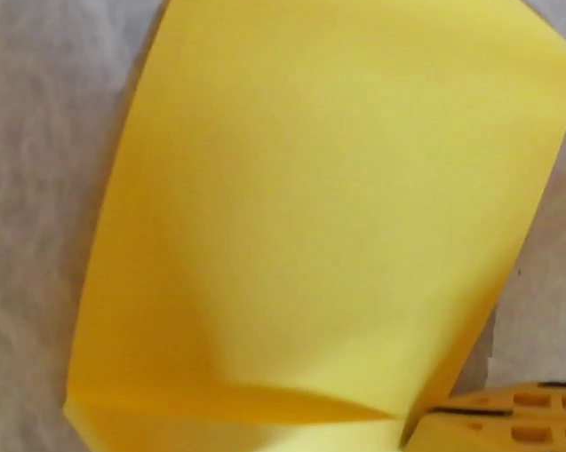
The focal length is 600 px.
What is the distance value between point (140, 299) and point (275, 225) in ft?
0.090

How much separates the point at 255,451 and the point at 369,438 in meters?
0.031

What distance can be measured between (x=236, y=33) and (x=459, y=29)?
55mm

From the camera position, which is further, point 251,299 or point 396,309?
point 396,309

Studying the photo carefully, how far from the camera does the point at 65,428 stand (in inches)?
3.61

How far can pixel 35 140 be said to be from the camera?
0.266ft

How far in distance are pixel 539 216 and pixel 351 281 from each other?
0.229ft

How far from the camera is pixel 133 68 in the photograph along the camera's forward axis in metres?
0.087

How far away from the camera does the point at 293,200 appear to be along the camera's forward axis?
0.108 m

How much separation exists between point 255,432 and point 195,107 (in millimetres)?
64

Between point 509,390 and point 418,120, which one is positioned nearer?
point 418,120

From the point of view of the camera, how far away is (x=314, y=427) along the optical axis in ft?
0.400

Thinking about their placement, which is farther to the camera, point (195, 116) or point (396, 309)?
point (396, 309)

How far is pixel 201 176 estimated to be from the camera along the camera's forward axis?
9.7 cm

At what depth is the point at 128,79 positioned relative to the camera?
8.7 centimetres

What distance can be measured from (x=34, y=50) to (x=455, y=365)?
120 millimetres

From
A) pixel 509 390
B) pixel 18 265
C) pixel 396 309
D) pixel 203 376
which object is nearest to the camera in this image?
pixel 18 265

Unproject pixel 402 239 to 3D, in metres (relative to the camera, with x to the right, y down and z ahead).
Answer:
(0.025, 0.003, 0.124)

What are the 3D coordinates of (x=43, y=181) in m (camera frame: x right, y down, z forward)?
(-0.035, -0.007, 0.083)

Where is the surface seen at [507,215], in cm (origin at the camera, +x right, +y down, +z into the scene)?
(5.7, -0.3, 14.4)

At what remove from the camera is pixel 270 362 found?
0.112m

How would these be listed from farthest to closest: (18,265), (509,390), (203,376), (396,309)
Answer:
(509,390), (396,309), (203,376), (18,265)

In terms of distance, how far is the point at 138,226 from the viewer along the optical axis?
9.3 cm
